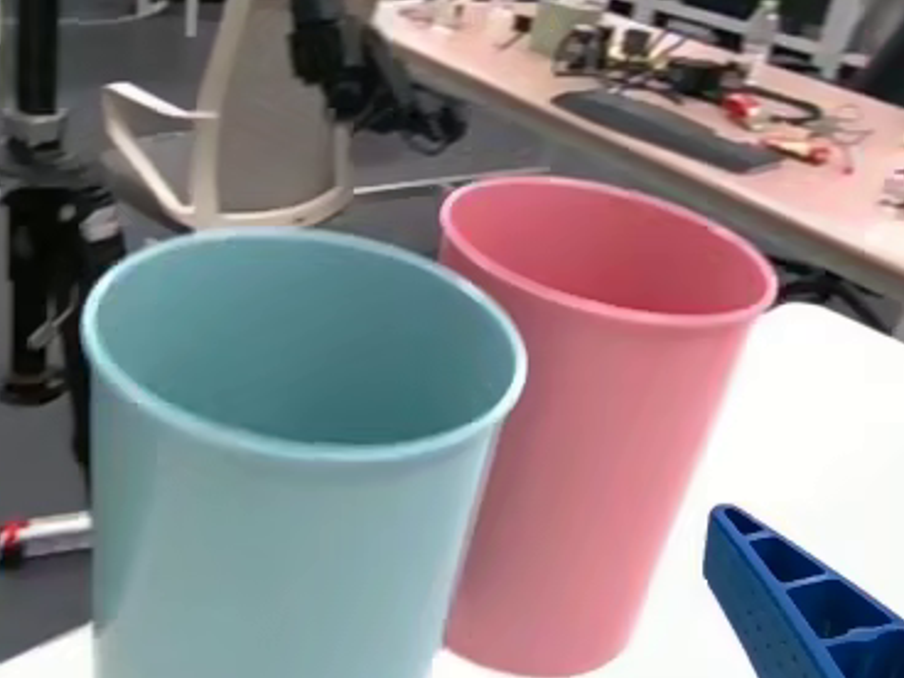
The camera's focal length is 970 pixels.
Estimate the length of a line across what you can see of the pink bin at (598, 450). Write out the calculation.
Real size ≈ 26.0 cm
Edge pixels: (607, 187), (607, 662)
Size in the image = 662 - 187 = 475 px
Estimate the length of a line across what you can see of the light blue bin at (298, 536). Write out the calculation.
Real size ≈ 13.8 cm
Edge pixels: (93, 557), (464, 546)
Size in the image = √((464 - 93)² + (557 - 546)²) = 371 px
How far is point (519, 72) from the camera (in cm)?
217.9
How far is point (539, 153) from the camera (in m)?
4.14
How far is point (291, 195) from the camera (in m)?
2.10
